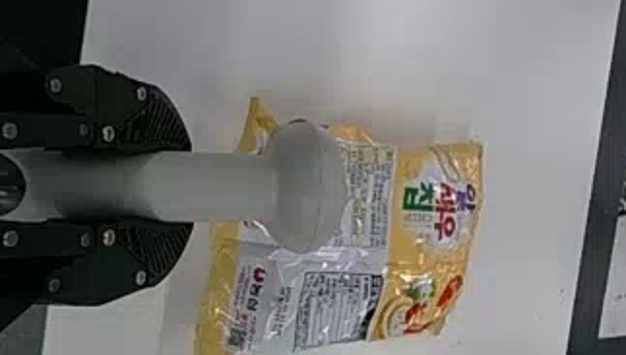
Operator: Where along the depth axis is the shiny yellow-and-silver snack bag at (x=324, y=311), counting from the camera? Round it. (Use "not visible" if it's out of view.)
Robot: As far as I can tell, the shiny yellow-and-silver snack bag at (x=324, y=311) is 29 centimetres from the camera.
